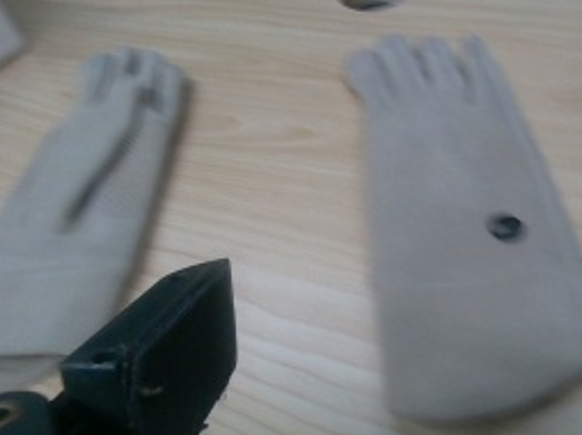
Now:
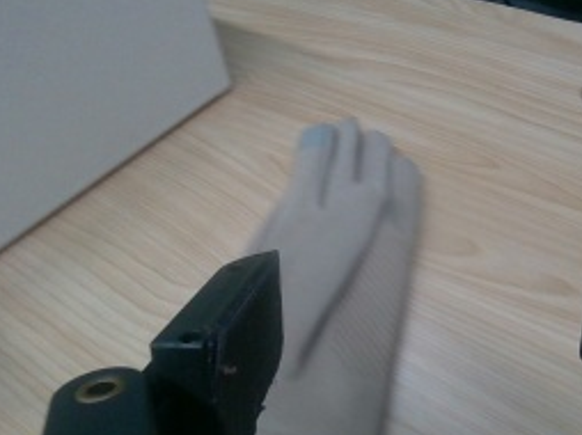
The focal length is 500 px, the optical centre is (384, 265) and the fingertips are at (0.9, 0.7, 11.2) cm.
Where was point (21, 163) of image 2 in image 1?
out of view
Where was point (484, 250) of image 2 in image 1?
[242, 122]
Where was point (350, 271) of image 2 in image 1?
[116, 149]
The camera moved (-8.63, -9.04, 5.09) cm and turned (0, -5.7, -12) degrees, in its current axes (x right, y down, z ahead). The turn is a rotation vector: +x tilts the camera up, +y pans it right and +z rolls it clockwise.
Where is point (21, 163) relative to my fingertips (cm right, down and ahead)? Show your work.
In image 1: out of view, so can't triangulate
Estimated depth ≈ 25.2 cm
Right of the camera ≈ -18.5 cm
Down from the camera ≈ -5.2 cm
From the fingertips = (right, down, depth) − fingertips = (-18.5, -5.2, 25.2) − (0.9, 0.7, 11.2) = (-19.4, -5.9, 14.0) cm
Between the fingers? no
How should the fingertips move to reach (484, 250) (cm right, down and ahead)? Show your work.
In image 1: (242, 122)
Lens distortion: small
Corrected for the turn = (242, 122) rotated by (0, 5.7, 12) degrees = (326, 104)
Disparity in x = 326 − 484 = -158 px
Pixels from centre = 326 − 384 = -58 px
Depth = (focal length × move right − pixels from centre × move ahead) / disparity = (500 × (-8.63) − (-58) × 5.09) / (-158) = (-4315 − (-295.22)) / (-158) = -4019.78 / (-158) = 25.4 cm
Right of the camera = (x − centre x) × depth / focal length = (484 − 384) × 25.4 / 500 = 5.1 cm
Down from the camera = (y − centre y) × depth / focal length = (250 − 265) × 25.4 / 500 = -0.8 cm
From the fingertips = (right, down, depth) − fingertips = (5.1, -0.8, 25.4) − (0.9, 0.7, 11.2) = (4.2, -1.5, 14.2) cm
Between the fingers? no
